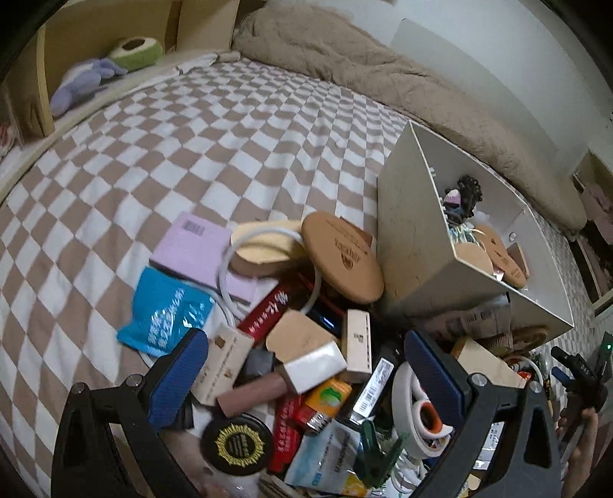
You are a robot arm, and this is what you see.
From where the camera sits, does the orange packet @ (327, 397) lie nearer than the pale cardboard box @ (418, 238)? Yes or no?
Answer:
Yes.
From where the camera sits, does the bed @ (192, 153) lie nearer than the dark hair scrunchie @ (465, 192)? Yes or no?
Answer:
Yes.
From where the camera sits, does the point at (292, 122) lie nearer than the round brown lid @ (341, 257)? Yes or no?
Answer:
No.
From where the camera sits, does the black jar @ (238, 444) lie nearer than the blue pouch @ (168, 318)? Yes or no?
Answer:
Yes.
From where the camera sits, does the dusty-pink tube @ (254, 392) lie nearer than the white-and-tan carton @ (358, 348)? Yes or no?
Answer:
Yes.
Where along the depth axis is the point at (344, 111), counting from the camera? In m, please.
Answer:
0.486 metres.
